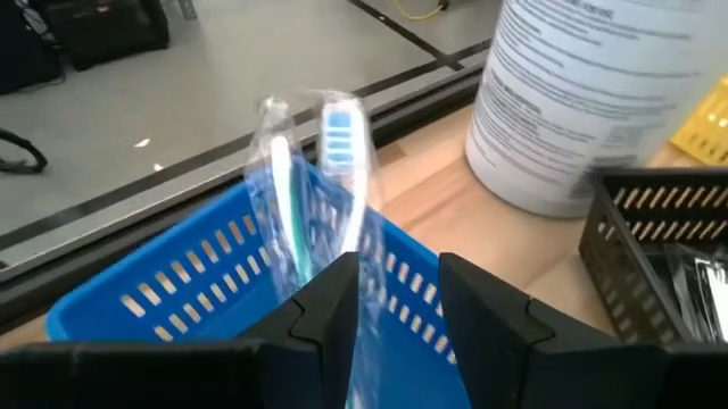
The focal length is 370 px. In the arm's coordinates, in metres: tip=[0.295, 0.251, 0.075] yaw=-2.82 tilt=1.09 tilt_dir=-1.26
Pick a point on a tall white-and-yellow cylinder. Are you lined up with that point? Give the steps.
Tall white-and-yellow cylinder: at (592, 91)
Going straight down, the gripper lands at: (385, 364)
Gap right in the picture ≈ 0.089 m
Gap up in the picture ≈ 0.085 m
Picture right, in the arm's axes = (cos(yaw), sin(yaw)) = (cos(-2.82), sin(-2.82)) = (-0.949, -0.316)
Picture up, in the arm's axes = (-sin(yaw), cos(yaw)) = (0.316, -0.949)
Move = gap right · picture right + gap up · picture up = 0.089 · (-0.949, -0.316) + 0.085 · (0.316, -0.949) = (-0.058, -0.109) m
New position = tip + move = (0.295, 0.251) + (-0.058, -0.109) = (0.237, 0.142) m
Length of the move = √((-0.058)² + (-0.109)²) = 0.123 m
Lined up (within 0.02 m)? 0.123 ≥ 0.02, so no
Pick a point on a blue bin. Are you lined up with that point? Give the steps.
Blue bin: at (172, 285)
Going straight down, the gripper lands at: (385, 364)
Gap right in the picture ≈ -0.097 m
Gap up in the picture ≈ 0.026 m
Picture right, in the arm's axes = (cos(yaw), sin(yaw)) = (cos(-2.82), sin(-2.82)) = (-0.949, -0.316)
Picture up, in the arm's axes = (-sin(yaw), cos(yaw)) = (0.316, -0.949)
Move = gap right · picture right + gap up · picture up = -0.097 · (-0.949, -0.316) + 0.026 · (0.316, -0.949) = (0.100, 0.006) m
New position = tip + move = (0.295, 0.251) + (0.100, 0.006) = (0.395, 0.257) m
Length of the move = √(0.100² + 0.006²) = 0.100 m
Lined up (within 0.02 m)? 0.100 ≥ 0.02, so no
